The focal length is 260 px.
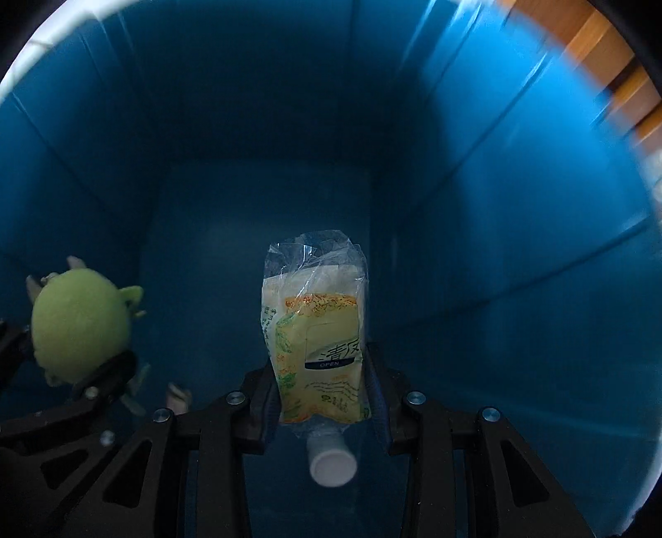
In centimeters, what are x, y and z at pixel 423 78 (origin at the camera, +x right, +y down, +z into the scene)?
(9.4, -19.9, 17.5)

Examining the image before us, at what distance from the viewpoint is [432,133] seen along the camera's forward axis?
17.4 cm

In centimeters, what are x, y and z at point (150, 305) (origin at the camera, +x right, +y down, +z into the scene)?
(-22.4, 2.8, 27.0)

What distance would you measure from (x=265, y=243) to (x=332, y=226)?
0.09 meters

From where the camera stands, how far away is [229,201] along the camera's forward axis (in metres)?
0.31

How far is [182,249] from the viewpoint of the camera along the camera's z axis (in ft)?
0.96

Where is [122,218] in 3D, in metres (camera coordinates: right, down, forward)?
(-0.257, -0.082, 0.239)

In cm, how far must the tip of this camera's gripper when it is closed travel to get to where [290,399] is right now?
3.7

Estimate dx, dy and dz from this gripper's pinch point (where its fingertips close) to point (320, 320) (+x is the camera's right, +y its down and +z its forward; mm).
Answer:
(-3, -23, -33)

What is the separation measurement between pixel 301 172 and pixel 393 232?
0.579 feet

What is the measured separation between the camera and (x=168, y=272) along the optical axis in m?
0.28

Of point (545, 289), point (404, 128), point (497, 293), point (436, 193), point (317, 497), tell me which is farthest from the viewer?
point (317, 497)

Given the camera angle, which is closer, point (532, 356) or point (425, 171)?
point (532, 356)

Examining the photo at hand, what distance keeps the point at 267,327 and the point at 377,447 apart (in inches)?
9.81

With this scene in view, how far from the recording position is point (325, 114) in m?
0.27

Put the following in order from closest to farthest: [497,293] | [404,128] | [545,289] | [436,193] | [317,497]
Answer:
[545,289], [497,293], [436,193], [404,128], [317,497]

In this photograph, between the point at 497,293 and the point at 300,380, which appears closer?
the point at 300,380

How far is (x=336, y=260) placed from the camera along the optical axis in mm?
101

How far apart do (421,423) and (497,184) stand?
5.24 inches

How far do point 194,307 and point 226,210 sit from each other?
133mm

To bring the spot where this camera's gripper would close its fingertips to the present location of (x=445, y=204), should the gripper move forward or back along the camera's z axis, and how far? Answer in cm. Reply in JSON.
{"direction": "forward", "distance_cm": 3.7}

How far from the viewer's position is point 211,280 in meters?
0.29

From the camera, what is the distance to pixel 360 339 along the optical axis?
0.10 meters

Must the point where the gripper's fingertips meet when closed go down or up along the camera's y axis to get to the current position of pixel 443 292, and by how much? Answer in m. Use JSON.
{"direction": "up", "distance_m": 0.030}

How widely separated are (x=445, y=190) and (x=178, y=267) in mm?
306

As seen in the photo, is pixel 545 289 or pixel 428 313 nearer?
pixel 545 289

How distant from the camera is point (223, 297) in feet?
0.95
